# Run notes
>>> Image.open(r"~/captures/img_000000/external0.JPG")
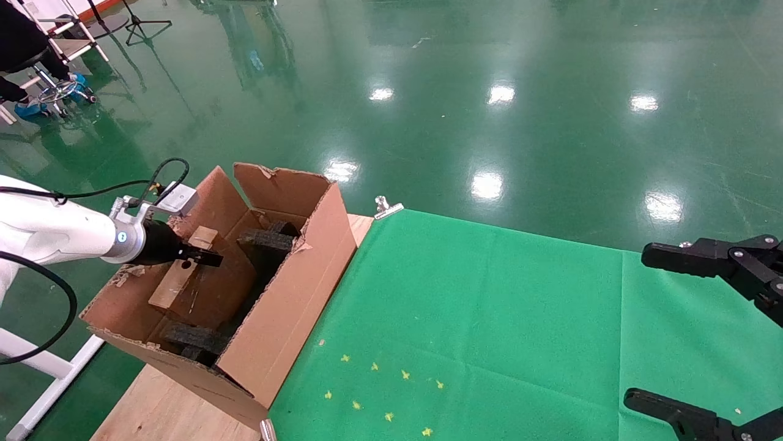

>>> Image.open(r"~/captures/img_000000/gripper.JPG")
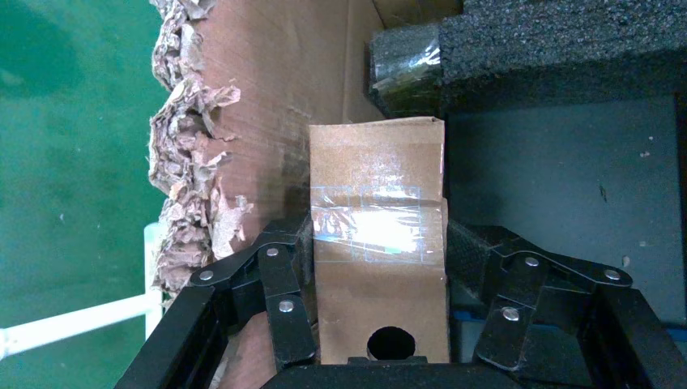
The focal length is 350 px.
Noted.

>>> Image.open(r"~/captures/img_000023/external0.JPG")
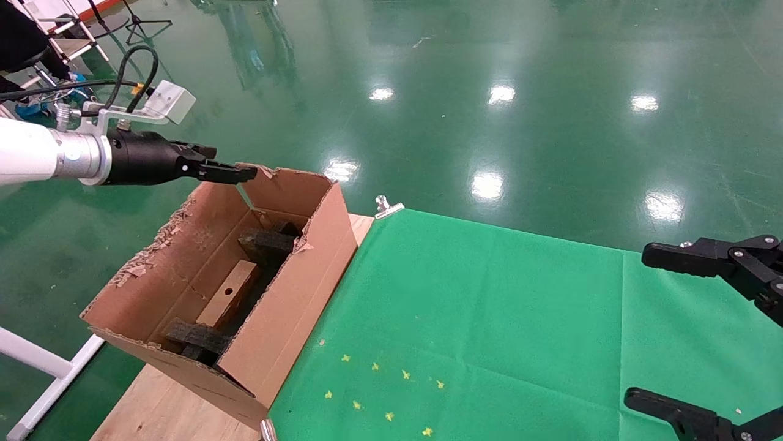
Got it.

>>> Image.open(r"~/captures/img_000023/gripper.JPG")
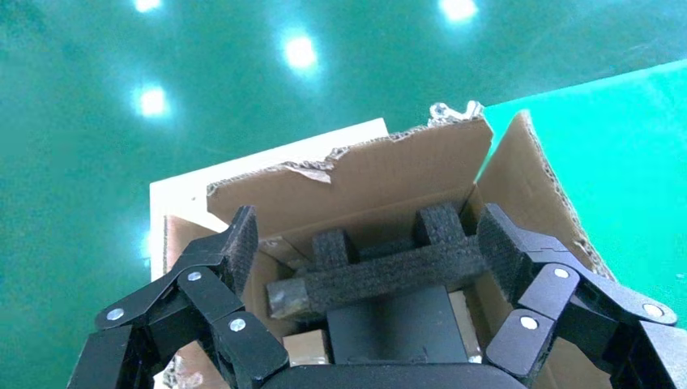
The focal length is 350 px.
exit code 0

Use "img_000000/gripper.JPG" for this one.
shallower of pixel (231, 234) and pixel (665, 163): Pixel (231, 234).
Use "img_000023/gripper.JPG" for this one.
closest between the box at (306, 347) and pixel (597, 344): Pixel (597, 344).
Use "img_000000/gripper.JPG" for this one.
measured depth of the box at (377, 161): 14cm.
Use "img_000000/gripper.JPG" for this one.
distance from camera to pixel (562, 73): 22cm.
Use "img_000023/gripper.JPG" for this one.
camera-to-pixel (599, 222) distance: 42cm.
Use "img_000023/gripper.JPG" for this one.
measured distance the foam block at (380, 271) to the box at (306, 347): 12cm.
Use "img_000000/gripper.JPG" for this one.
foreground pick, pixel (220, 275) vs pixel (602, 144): Pixel (220, 275).
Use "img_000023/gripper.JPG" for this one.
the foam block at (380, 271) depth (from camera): 40cm.
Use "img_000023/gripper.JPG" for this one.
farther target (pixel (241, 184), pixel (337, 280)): Pixel (337, 280).
